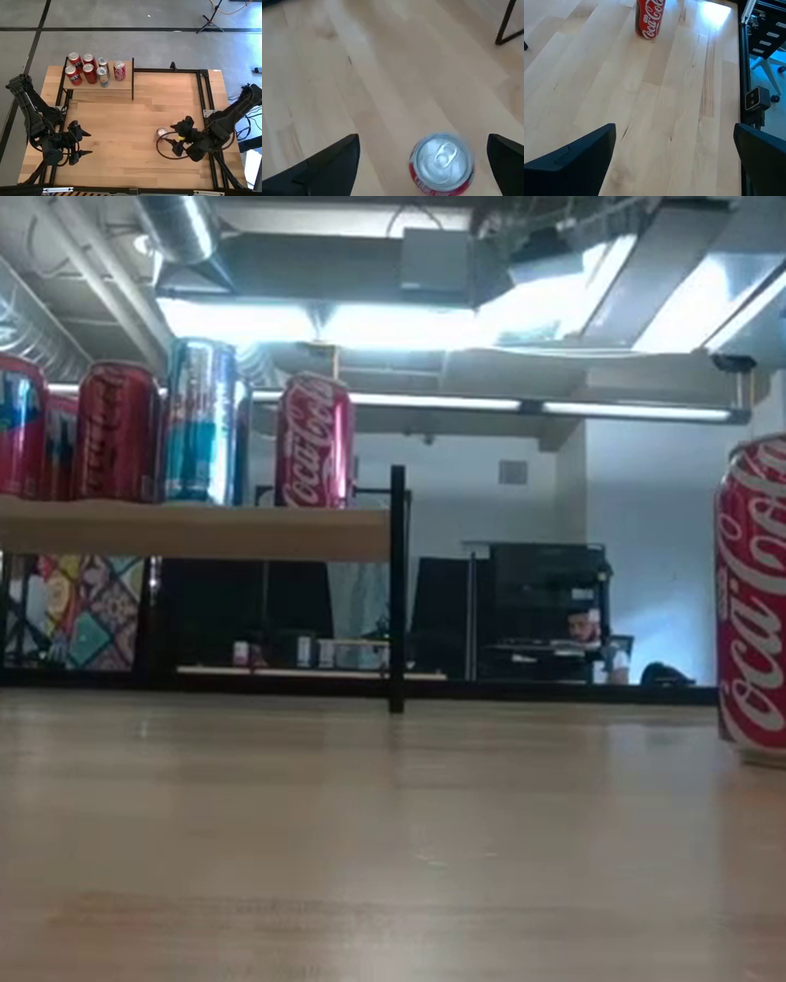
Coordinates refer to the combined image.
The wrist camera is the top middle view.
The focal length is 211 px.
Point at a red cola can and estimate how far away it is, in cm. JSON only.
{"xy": [441, 167], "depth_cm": 19.0}
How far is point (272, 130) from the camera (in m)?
0.368
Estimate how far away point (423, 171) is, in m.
0.190
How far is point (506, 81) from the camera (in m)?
0.370
